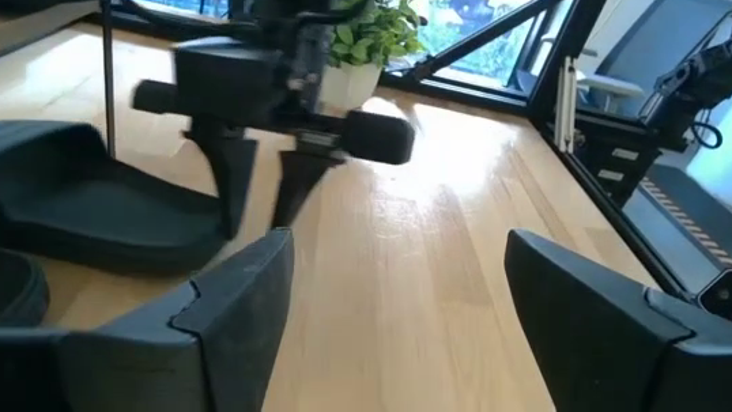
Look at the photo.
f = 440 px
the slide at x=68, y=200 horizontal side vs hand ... Left
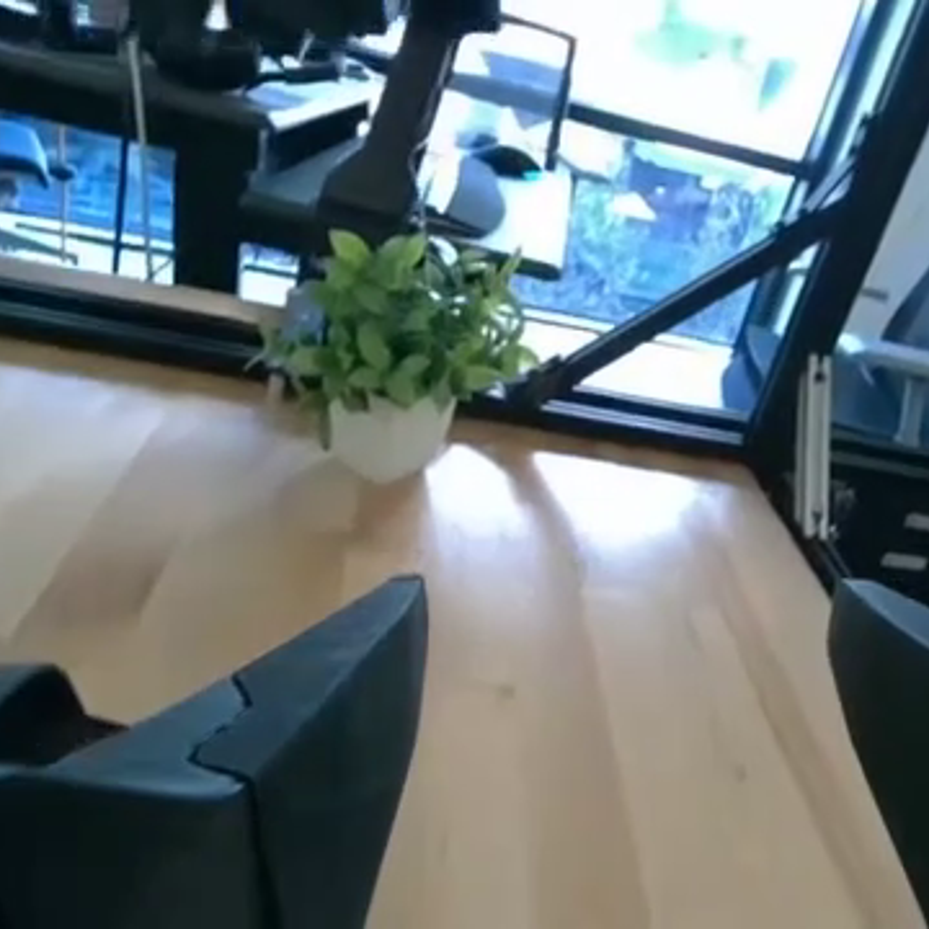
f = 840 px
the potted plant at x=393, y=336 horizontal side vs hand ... Left
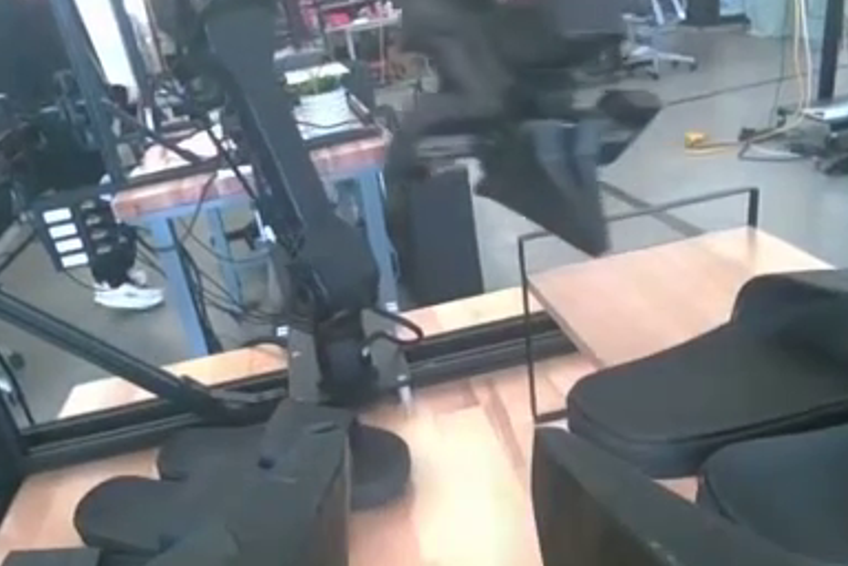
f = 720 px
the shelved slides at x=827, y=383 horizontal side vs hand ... Right
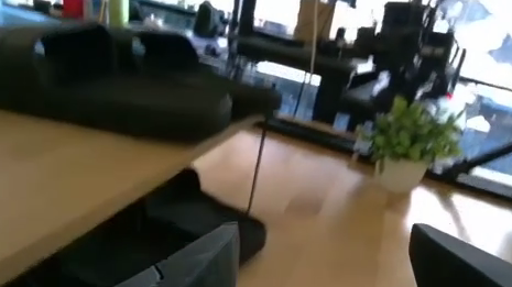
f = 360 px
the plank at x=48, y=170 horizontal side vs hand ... Left
